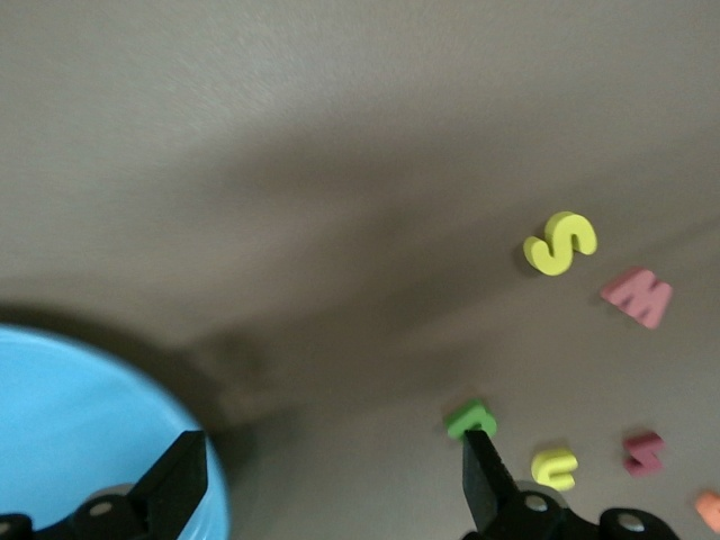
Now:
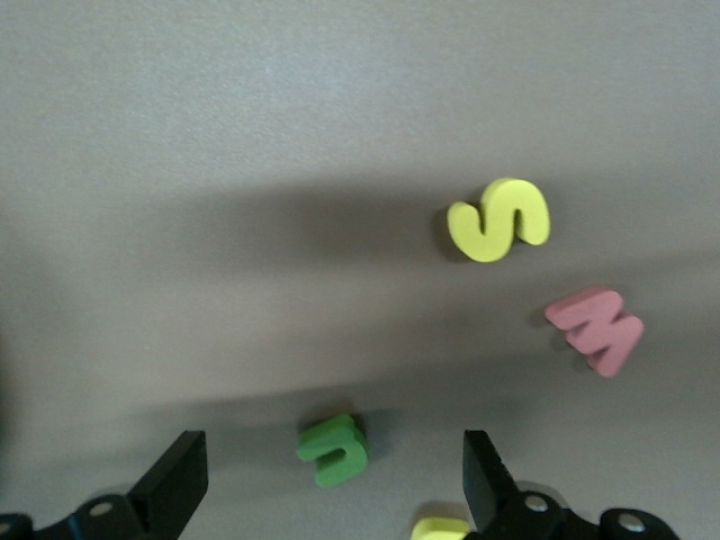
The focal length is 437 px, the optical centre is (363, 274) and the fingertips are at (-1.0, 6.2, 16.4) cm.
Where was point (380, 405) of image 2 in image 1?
[497, 387]
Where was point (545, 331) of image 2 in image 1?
[602, 306]
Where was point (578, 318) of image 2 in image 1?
[625, 294]
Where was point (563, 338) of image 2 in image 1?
[615, 308]
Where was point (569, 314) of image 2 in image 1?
[619, 293]
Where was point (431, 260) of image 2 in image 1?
[517, 281]
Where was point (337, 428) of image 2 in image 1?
[473, 409]
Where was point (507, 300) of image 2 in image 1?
[574, 293]
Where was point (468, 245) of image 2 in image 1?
[544, 267]
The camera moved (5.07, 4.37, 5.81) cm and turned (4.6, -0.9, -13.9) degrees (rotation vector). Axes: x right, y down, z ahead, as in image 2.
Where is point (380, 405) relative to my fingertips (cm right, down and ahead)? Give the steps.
Match in image 1: (497, 387)
Lens distortion: small
Without the rotation = (497, 387) rotated by (-4.6, 0.9, 13.9) degrees = (472, 457)
Disparity in x = 472 - 380 = 92 px
Pixels from centre = 472 - 363 = 109 px
Depth = (focal length × move right - pixels from centre × move ahead) / disparity = (437 × 5.07 - 109 × 5.81) / 92 = (2215.59 - 633.29) / 92 = 1582.3 / 92 = 17.2 cm
Right of the camera = (x - centre x) × depth / focal length = (380 - 363) × 17.2 / 437 = 0.7 cm
Down from the camera = (y - centre y) × depth / focal length = (405 - 274) × 17.2 / 437 = 5.2 cm
From the fingertips = (right, down, depth) - fingertips = (0.7, 5.2, 17.2) - (-1.0, 6.2, 16.4) = (1.7, -1.0, 0.8) cm
Between the fingers? maybe
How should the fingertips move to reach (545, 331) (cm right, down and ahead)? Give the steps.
Match in image 1: (602, 306)
Lens distortion: small
Without the rotation = (602, 306) rotated by (-4.6, 0.9, 13.9) degrees = (595, 401)
Disparity in y = 401 - 331 = 70 px
Pixels from centre = 401 - 274 = 127 px
Depth = (focal length × move down - pixels from centre × move ahead) / disparity = (437 × 4.37 - 127 × 5.81) / 70 = (1909.69 - 737.87) / 70 = 1171.82 / 70 = 16.7 cm
Right of the camera = (x - centre x) × depth / focal length = (545 - 363) × 16.7 / 437 = 7.0 cm
Down from the camera = (y - centre y) × depth / focal length = (331 - 274) × 16.7 / 437 = 2.2 cm
From the fingertips = (right, down, depth) - fingertips = (7.0, 2.2, 16.7) - (-1.0, 6.2, 16.4) = (8.0, -4.0, 0.3) cm
Between the fingers? no
